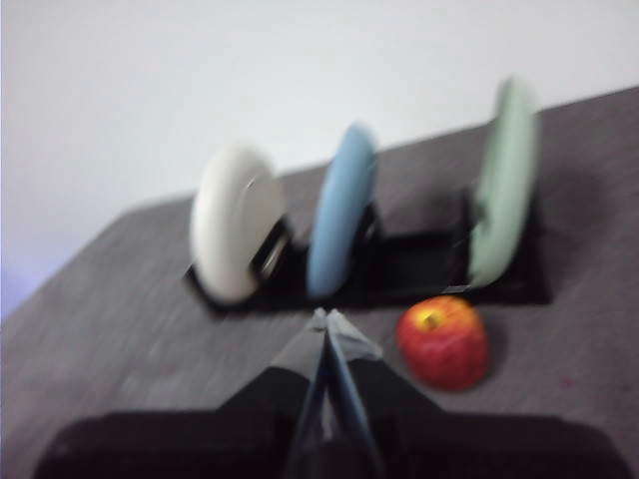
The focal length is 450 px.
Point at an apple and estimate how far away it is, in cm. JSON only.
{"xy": [440, 334], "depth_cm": 35.0}
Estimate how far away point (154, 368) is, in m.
0.56
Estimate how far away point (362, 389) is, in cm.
8.7
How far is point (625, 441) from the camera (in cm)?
29.9
